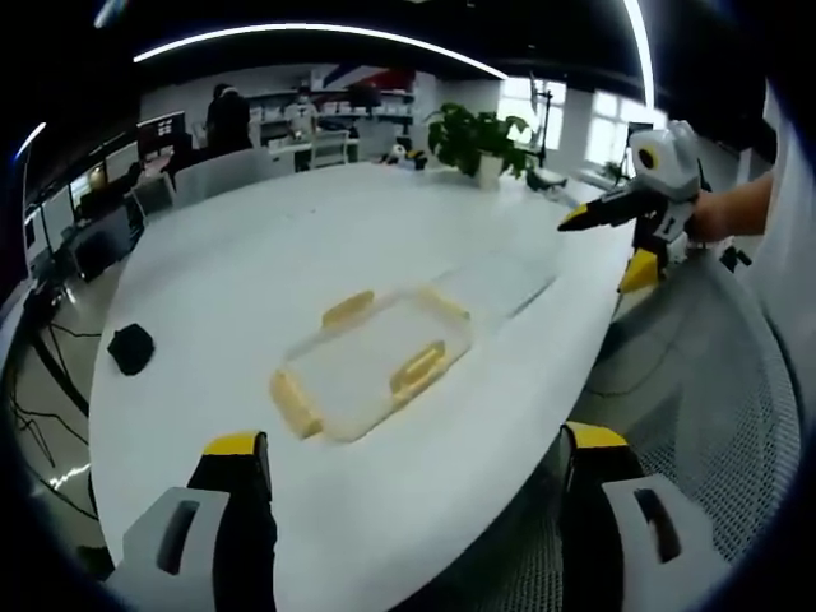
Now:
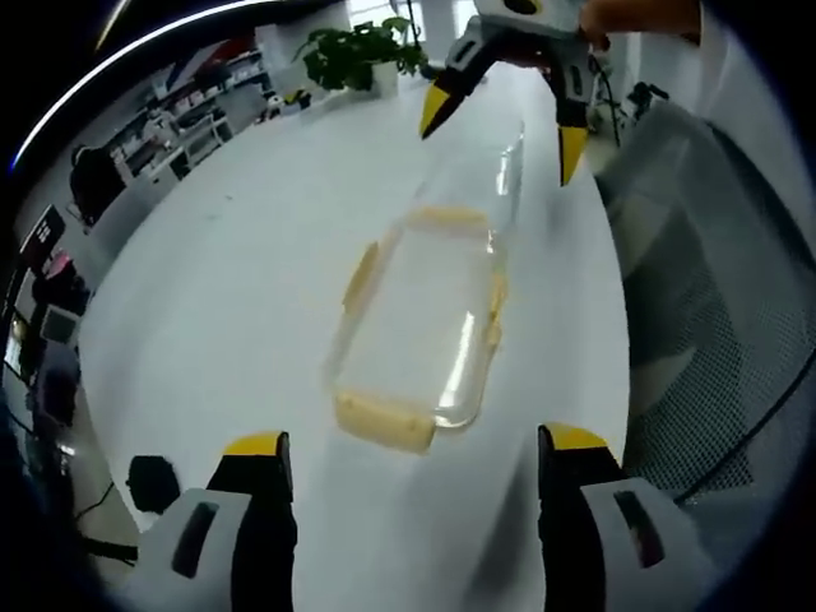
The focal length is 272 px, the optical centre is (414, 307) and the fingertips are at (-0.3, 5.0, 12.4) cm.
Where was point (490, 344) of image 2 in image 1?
[397, 398]
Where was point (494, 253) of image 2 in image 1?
[458, 343]
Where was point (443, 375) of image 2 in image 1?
[352, 400]
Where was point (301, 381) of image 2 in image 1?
[268, 350]
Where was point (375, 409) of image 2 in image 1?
[293, 389]
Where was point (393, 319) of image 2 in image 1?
[350, 348]
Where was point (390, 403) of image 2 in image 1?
[304, 392]
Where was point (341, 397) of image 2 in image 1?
[281, 370]
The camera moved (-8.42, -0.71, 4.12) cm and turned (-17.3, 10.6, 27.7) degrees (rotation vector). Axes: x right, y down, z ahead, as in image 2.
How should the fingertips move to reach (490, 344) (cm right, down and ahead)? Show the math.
Same point in image 1: (397, 398)
Lens distortion: small
Corrected for the turn = (397, 398) rotated by (17.3, -10.6, -27.7) degrees = (373, 326)
Parallax in x = 373 − 490 = -117 px
Pixels from centre = 373 − 414 = -41 px
Depth = (focal length × move right − pixels from centre × move ahead) / parallax = (272 × (-8.42) − (-41) × 4.12) / (-117) = (-2290.24 − (-168.92)) / (-117) = -2121.32 / (-117) = 18.1 cm
Right of the camera = (x − centre x) × depth / focal length = (490 − 414) × 18.1 / 272 = 5.1 cm
Down from the camera = (y − centre y) × depth / focal length = (344 − 307) × 18.1 / 272 = 2.5 cm
From the fingertips = (right, down, depth) − fingertips = (5.1, 2.5, 18.1) − (-0.3, 5.0, 12.4) = (5.4, -2.5, 5.7) cm
Between the fingers? no
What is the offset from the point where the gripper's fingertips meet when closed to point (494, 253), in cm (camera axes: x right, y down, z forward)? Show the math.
Same point in image 1: (458, 343)
Lens distortion: small
Corrected for the turn = (458, 343) rotated by (17.3, -10.6, -27.7) degrees = (401, 251)
Parallax in x = 401 − 494 = -93 px
Pixels from centre = 401 − 414 = -13 px
Depth = (focal length × move right − pixels from centre × move ahead) / parallax = (272 × (-8.42) − (-13) × 4.12) / (-93) = (-2290.24 − (-53.56)) / (-93) = -2236.68 / (-93) = 24.1 cm
Right of the camera ≈ 7.3 cm
Down from the camera ≈ -5.1 cm
From the fingertips = (right, down, depth) − fingertips = (7.3, -5.1, 24.1) − (-0.3, 5.0, 12.4) = (7.6, -10.1, 11.7) cm
Between the fingers? no
